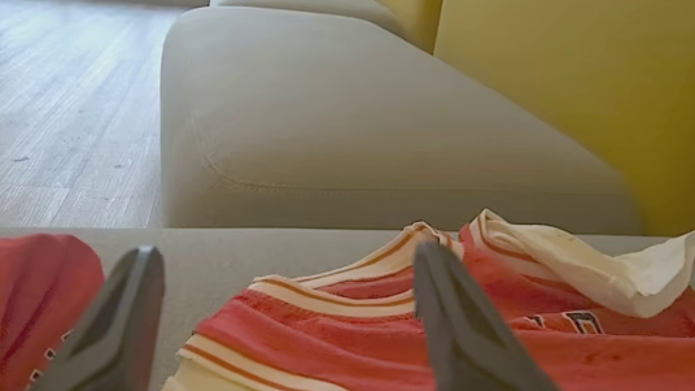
Quick one: depth of the surface at x=463, y=322 (centimeters)? Leave out the unit.
=> 8.6
Going by depth from the camera, is the surface at x=236, y=43 the nearer one relative to the surface at x=600, y=69? Yes or no?
=> No.
Would you say the surface at x=192, y=329 or the surface at x=141, y=37 is farther from the camera?
=> surface at x=141, y=37
For this image, determine the depth of the surface at x=536, y=82. Answer in centimeters. Leave out the unit.
=> 119.3
What's the camera's distance to the surface at x=348, y=124 (centimeters)? Leave out the unit.
=> 82.8
Compute the norm of the vector from the surface at x=236, y=43 to the surface at x=141, y=37. Answer in centimeters. Leave out the unit.
=> 192.1
How far do you reckon the surface at x=600, y=69 is from the surface at x=348, y=124 (centimeters)? Leave out the unit.
=> 42.7
